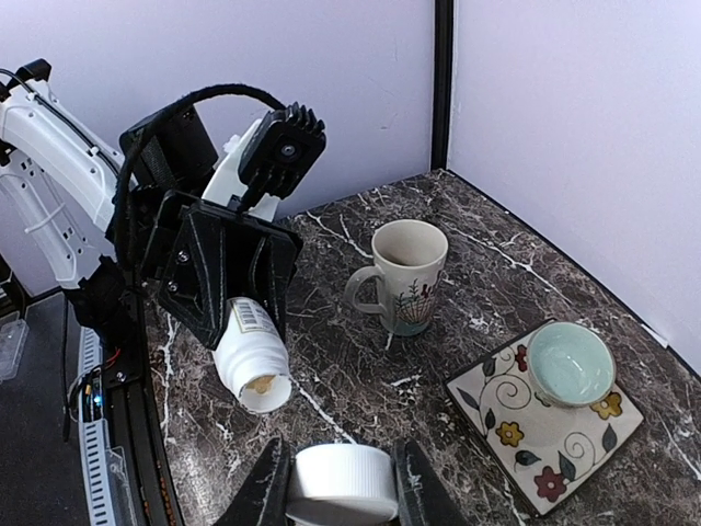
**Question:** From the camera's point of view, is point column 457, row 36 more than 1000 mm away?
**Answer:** Nope

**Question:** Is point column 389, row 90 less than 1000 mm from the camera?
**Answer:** Yep

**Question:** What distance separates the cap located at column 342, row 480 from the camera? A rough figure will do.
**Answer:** 72 mm

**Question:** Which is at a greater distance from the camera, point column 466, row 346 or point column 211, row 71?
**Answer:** Point column 211, row 71

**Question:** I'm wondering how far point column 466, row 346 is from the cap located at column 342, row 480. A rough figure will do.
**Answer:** 454 mm

